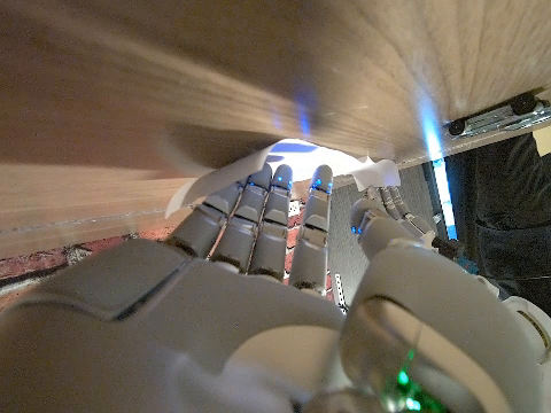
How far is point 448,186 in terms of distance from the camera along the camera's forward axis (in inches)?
65.22

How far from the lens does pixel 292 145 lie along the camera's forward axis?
0.165 m

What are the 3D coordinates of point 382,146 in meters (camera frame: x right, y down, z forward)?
(0.108, -0.056, 0.250)

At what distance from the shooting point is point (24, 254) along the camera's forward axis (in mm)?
393

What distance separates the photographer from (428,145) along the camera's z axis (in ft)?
1.086

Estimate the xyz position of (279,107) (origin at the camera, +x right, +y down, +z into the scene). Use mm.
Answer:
(2, -37, 106)

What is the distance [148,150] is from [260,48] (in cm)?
7.6

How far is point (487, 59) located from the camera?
0.103m

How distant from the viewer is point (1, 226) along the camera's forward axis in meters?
0.198

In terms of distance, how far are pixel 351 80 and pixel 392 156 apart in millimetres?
283

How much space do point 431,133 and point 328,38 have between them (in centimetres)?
23.0

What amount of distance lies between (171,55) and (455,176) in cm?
188.6

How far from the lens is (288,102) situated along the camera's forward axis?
10.4 cm

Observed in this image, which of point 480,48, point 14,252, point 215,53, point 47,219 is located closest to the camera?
point 215,53

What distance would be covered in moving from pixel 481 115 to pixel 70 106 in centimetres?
26.4

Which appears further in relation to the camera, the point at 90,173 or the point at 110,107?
the point at 90,173

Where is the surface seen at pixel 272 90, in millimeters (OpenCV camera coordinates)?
(-1, -38, 91)

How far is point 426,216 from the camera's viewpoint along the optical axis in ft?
5.664

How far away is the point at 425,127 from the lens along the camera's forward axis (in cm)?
21.2

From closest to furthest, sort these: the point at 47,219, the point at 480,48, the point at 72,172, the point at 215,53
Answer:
the point at 215,53 < the point at 480,48 < the point at 72,172 < the point at 47,219

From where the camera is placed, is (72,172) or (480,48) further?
(72,172)

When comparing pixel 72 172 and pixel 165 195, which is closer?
pixel 72 172

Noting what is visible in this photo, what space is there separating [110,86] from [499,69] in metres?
0.164
